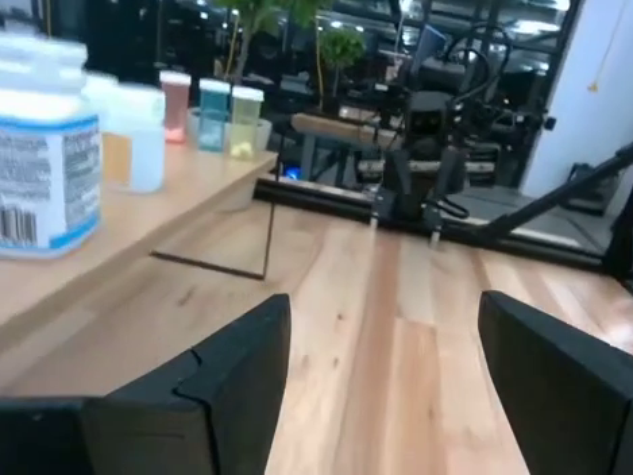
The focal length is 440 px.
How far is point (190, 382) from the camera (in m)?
0.062
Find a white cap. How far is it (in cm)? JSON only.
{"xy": [242, 92], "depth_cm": 38.3}
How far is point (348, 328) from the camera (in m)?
0.439
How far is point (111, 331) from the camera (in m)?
0.367
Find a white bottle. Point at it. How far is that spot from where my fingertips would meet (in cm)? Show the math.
Where the fingertips would meet: at (385, 313), depth ~ 11.0 cm
White bottle: at (23, 132), depth ~ 15.4 cm
Forward = object depth - fingertip depth = 15.4 - 11.0 = 4.4 cm
Right of the fingertips ~ -12.4 cm
Down from the fingertips ~ -5.6 cm
Straight-line distance = sqrt(forward**2 + right**2 + down**2) = sqrt(4.4**2 + (-12.4)**2 + (-5.6)**2) = 14.3 cm
